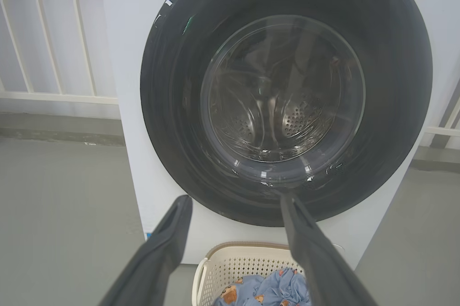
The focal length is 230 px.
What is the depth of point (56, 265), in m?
0.590
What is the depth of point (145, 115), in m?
0.382
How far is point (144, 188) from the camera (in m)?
0.487
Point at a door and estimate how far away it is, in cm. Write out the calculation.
Position in the image: (169, 113)
Opposite edges: (143, 113), (425, 113)
Size in the image = 425 - 143 = 282 px
Actual size ≈ 46.6 cm
Distance from the camera = focal length × actual size / size in the image = 230 × 46.6 / 282 = 38.0 cm
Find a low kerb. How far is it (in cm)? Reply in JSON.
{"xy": [32, 130], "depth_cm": 113.4}
